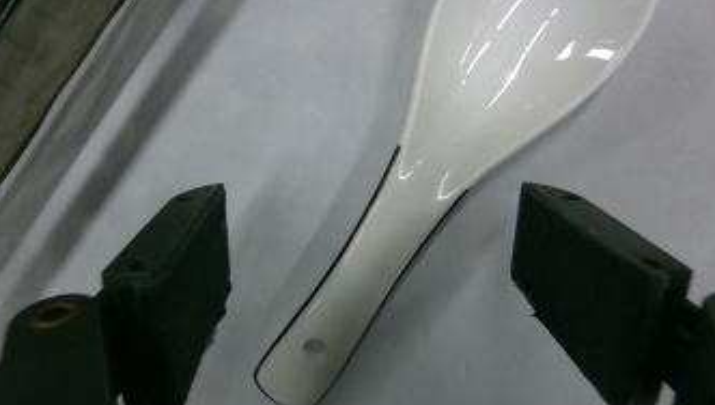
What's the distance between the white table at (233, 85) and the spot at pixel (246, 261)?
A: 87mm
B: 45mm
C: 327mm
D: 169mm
B
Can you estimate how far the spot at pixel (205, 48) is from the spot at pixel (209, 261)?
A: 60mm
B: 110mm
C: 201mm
A
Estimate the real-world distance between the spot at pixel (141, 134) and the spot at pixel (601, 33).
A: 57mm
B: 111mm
B
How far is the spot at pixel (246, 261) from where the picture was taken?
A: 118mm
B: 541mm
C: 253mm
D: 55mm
A
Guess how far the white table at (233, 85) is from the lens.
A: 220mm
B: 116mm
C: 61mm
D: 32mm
B
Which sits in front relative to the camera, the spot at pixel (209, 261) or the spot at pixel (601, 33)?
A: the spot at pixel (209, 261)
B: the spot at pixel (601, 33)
A
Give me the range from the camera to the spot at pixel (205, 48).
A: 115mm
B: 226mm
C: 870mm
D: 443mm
A
